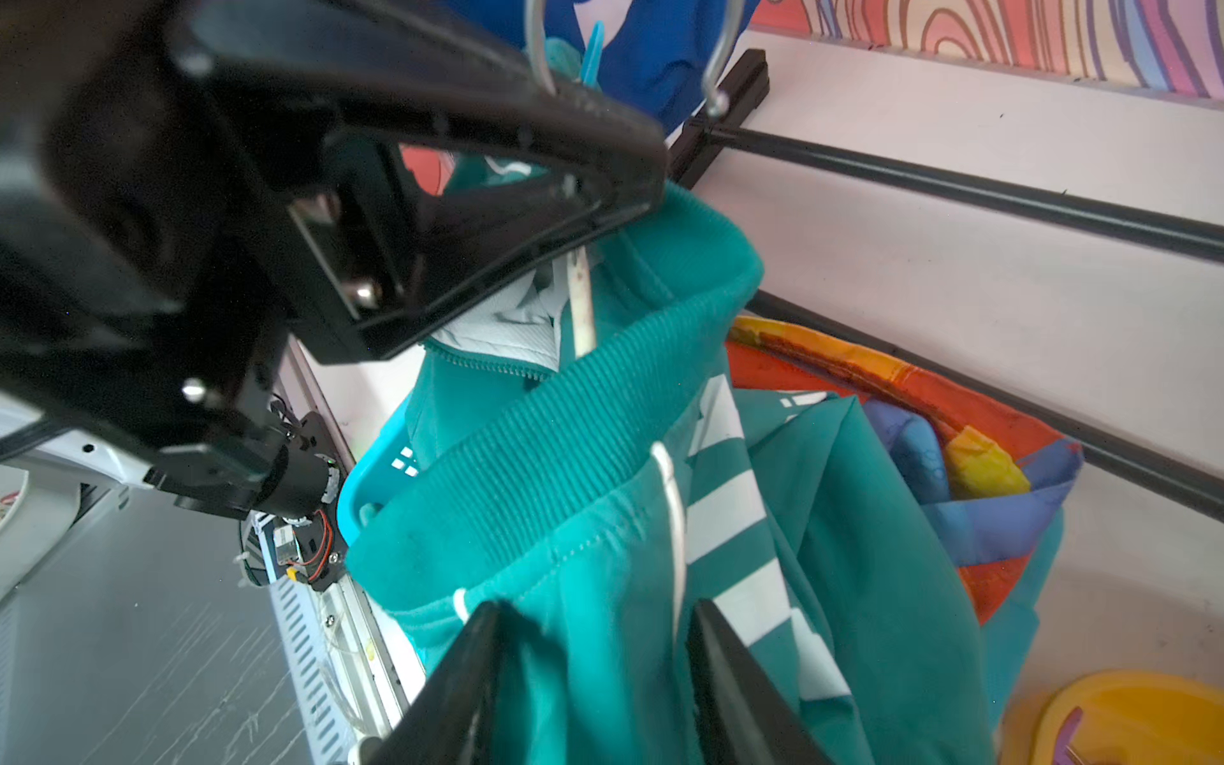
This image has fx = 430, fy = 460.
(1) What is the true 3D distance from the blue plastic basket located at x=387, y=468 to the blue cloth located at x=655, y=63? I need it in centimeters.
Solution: ~34.8 cm
